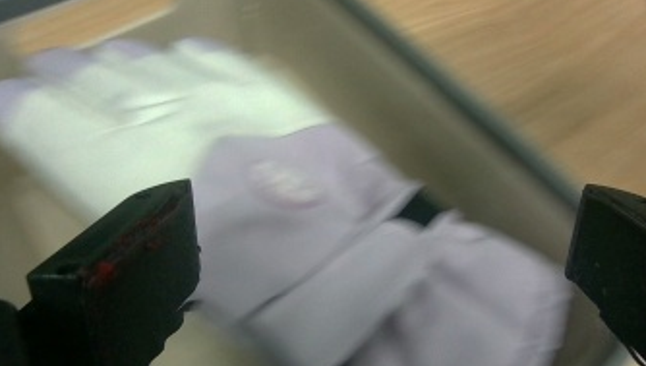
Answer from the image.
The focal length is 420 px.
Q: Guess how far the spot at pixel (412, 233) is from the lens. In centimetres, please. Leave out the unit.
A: 15.8
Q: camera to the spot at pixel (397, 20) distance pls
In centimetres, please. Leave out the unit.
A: 32.3
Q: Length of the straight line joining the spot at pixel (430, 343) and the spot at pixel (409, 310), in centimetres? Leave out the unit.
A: 1.3
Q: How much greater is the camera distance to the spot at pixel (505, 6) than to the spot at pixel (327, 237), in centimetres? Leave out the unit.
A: 18.1
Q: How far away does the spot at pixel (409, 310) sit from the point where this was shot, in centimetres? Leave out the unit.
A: 14.4
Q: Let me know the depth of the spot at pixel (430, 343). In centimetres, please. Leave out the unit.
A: 14.0
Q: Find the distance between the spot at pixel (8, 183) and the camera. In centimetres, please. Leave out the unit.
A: 22.8
